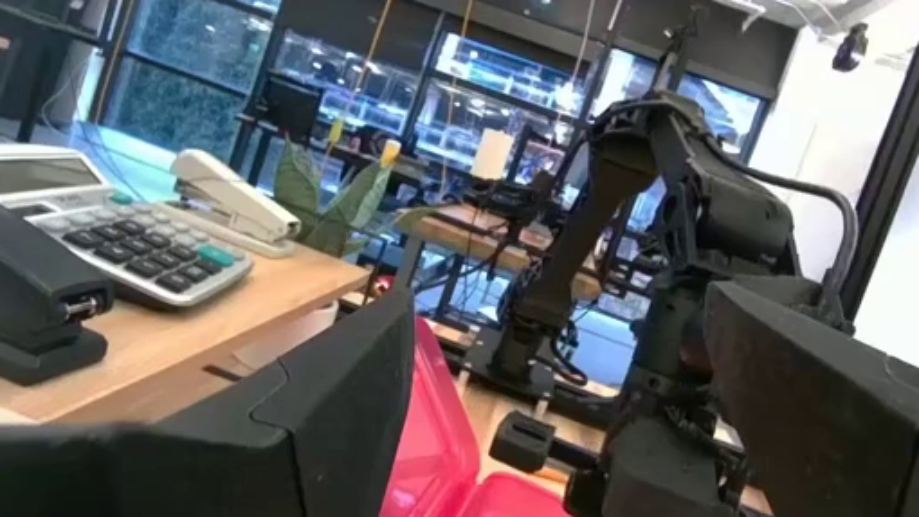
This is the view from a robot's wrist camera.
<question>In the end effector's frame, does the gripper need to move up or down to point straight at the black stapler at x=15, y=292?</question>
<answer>down</answer>
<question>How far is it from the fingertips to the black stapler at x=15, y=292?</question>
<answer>roughly 23.0cm</answer>
